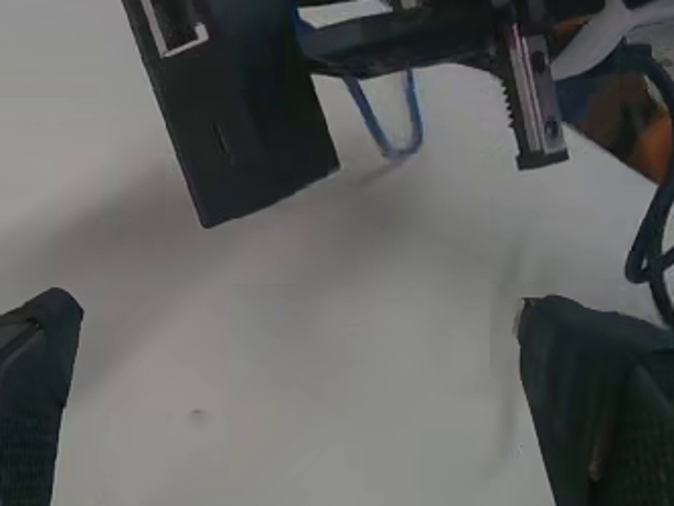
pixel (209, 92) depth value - 189 millimetres
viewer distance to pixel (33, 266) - 246 millimetres
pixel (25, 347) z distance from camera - 80 millimetres
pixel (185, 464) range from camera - 221 millimetres
